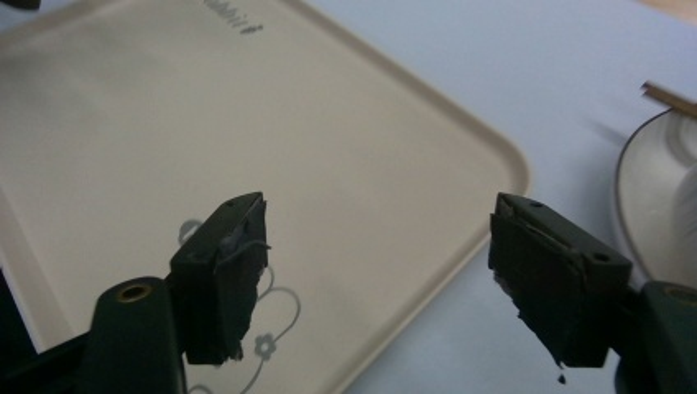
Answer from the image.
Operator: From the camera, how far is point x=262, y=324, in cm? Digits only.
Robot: 18.6
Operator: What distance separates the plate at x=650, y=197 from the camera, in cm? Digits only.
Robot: 20.9
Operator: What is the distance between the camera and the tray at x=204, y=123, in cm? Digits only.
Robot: 25.7
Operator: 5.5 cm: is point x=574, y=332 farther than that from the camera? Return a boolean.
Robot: True
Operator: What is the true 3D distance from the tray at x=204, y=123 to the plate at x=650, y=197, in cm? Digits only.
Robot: 29.0
